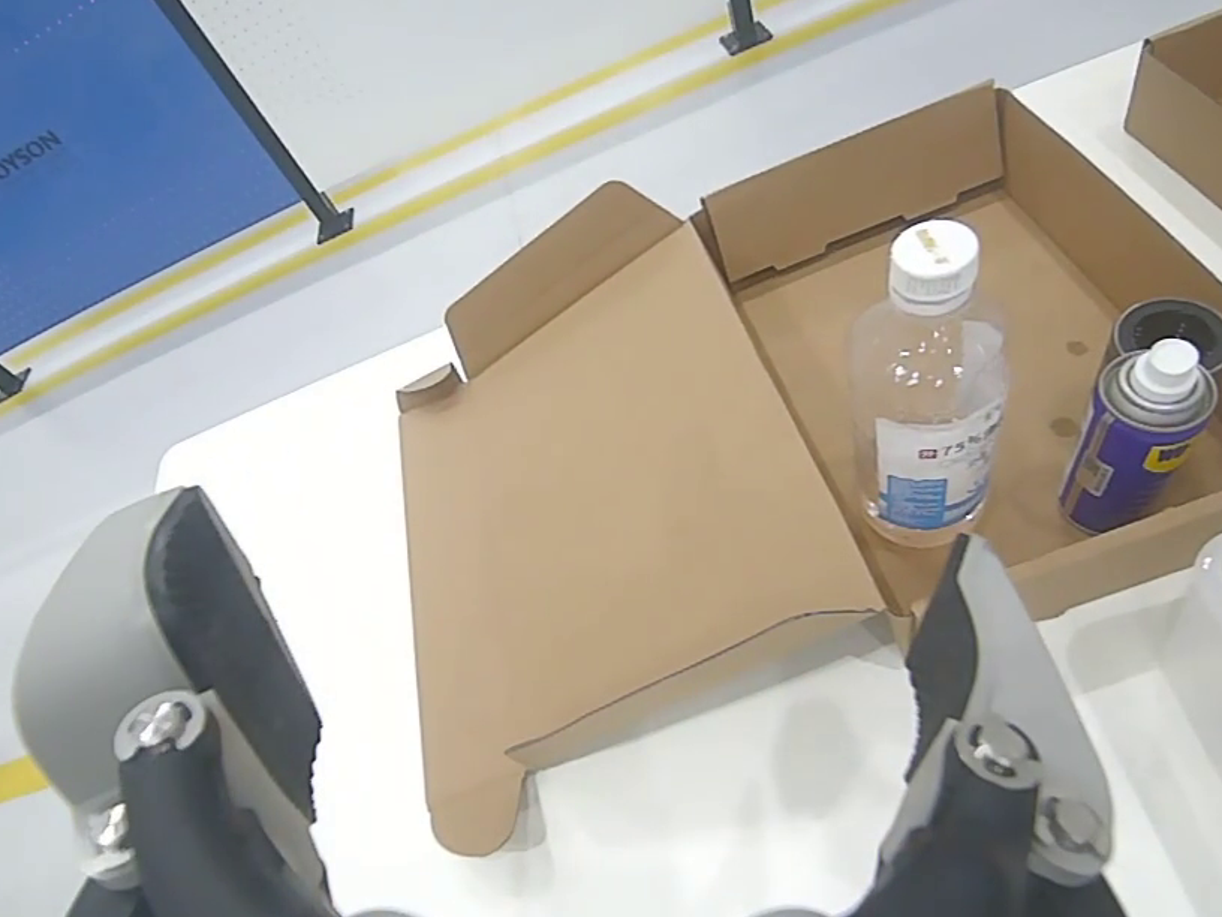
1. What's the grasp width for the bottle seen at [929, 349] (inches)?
That'd be about 2.4 inches.
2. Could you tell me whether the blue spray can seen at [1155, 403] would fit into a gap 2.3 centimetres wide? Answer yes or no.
no
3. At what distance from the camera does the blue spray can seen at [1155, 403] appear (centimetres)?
Maybe 28.5 centimetres.
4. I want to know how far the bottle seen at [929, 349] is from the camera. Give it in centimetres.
27.8 centimetres from the camera.
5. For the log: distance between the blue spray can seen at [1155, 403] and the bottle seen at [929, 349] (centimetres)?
I'd say 10.1 centimetres.
